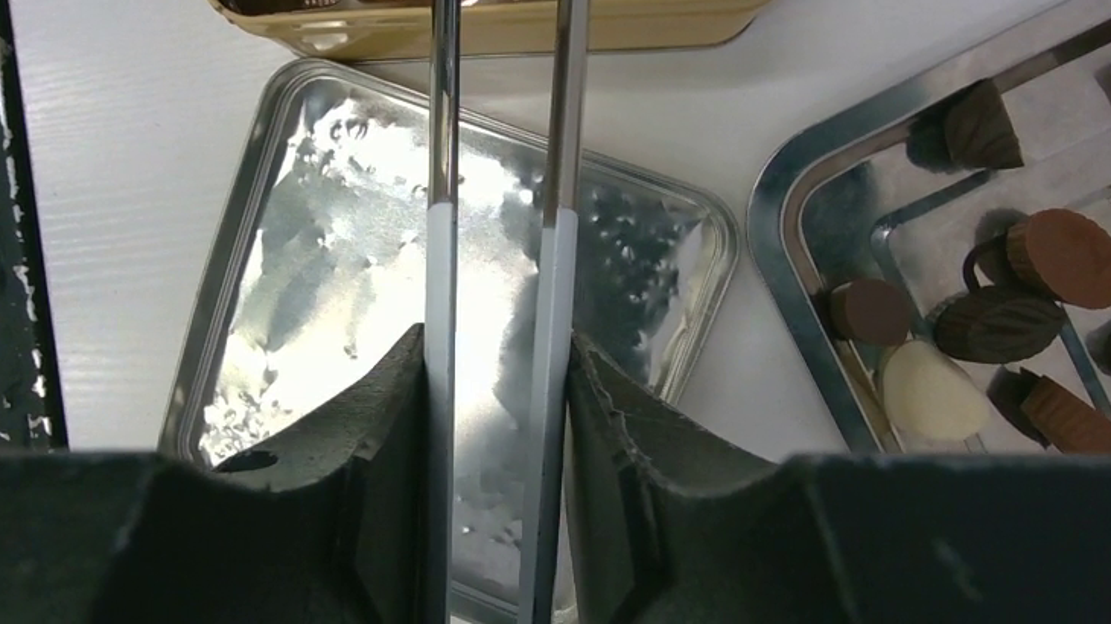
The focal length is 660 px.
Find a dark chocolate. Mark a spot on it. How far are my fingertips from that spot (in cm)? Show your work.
Where the fingertips would meet: pixel (496, 335), depth: about 15.0 cm
Dark chocolate: pixel (983, 145), depth: about 21.2 cm
Ahead = object depth - fingertip depth = 21.2 - 15.0 = 6.2 cm
Right of the fingertips: about 15.8 cm
Down from the fingertips: about -5.4 cm
Straight-line distance = sqrt(ahead^2 + right^2 + down^2) = sqrt(6.2^2 + 15.8^2 + (-5.4)^2) = 17.8 cm
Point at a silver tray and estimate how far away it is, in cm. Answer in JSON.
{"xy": [868, 209], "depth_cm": 23.4}
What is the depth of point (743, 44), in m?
0.235
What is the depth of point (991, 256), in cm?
23.0
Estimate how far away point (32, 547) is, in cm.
3.2
